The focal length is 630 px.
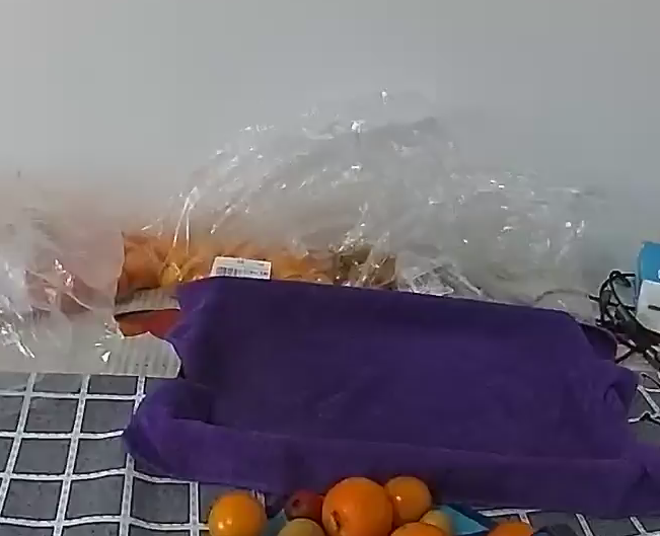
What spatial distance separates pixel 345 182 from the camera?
63.1 centimetres

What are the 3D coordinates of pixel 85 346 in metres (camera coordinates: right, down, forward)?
(-0.185, 0.057, 0.444)

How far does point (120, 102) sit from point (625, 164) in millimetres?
586

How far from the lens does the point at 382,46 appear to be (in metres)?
0.616

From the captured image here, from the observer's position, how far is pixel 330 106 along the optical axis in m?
0.633

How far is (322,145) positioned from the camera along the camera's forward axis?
2.002 feet

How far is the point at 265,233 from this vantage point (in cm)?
61.2

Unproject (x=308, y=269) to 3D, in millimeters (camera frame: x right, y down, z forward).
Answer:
(-20, 1, 597)

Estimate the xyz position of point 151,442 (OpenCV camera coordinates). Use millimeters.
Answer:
(-115, 112, 379)

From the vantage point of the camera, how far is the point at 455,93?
0.645m

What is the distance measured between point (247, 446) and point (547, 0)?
559mm

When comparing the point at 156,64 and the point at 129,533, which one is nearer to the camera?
the point at 129,533

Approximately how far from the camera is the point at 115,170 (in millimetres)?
627

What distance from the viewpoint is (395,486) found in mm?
355

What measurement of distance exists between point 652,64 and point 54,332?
70.9 cm

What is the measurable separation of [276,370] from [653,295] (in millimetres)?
416

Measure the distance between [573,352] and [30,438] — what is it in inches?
17.52

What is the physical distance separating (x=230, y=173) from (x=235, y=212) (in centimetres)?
3.9

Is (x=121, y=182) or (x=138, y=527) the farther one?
(x=121, y=182)

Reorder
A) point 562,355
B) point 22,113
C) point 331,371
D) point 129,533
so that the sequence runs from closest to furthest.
point 129,533 < point 331,371 < point 562,355 < point 22,113

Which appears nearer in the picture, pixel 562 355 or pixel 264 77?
pixel 562 355

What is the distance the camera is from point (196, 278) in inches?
22.81

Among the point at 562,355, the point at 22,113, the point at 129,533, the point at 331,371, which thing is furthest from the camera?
the point at 22,113
